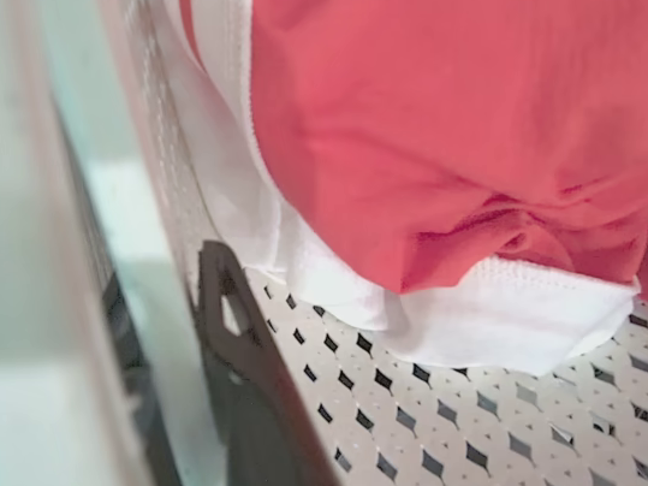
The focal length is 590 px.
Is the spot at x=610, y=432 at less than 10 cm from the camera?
no

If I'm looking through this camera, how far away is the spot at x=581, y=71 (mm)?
140 mm

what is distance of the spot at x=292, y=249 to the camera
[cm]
15.2 cm

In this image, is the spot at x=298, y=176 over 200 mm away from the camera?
no

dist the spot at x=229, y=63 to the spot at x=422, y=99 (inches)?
1.7 in

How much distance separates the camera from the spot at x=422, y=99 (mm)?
133 mm

